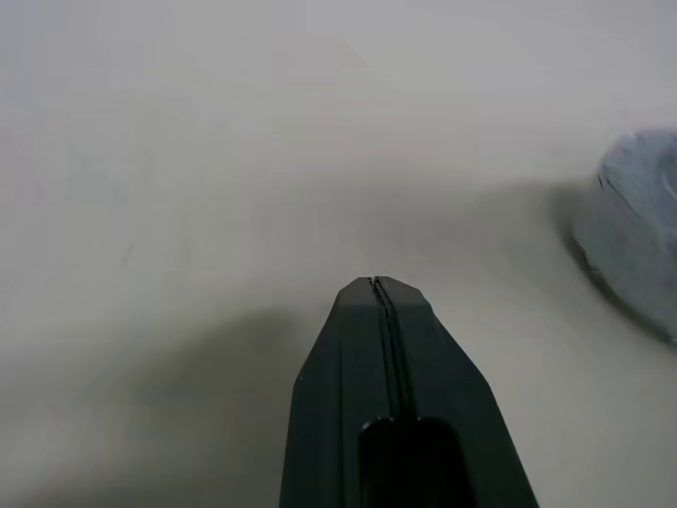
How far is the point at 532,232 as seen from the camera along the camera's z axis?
15.9 centimetres

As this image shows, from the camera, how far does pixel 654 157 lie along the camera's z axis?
14.4cm

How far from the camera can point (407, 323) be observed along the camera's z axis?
0.071 metres

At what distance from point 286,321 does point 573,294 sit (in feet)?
0.323

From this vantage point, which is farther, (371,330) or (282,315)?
(282,315)

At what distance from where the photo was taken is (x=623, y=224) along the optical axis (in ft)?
0.442

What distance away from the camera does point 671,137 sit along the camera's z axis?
150 millimetres

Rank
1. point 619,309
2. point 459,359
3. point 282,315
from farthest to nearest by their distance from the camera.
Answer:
point 619,309, point 282,315, point 459,359

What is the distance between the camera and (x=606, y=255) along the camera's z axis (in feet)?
0.462

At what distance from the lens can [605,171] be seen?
144mm

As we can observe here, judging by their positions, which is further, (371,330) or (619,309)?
(619,309)

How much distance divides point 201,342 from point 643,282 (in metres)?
0.136

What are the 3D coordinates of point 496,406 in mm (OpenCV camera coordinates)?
(23, 22, 61)

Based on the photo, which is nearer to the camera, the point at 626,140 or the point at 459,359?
the point at 459,359

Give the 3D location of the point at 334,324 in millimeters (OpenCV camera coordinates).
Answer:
(-1, 12, 73)

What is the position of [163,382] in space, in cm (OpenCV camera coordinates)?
(-4.1, 3.0, 9.7)

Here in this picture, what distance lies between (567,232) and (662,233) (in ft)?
0.126

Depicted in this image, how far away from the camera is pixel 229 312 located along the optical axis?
0.115m

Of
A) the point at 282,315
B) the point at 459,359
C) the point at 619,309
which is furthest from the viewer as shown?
the point at 619,309

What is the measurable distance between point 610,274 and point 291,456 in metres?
0.132

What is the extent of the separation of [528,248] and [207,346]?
0.116 metres

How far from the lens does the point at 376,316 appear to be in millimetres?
73
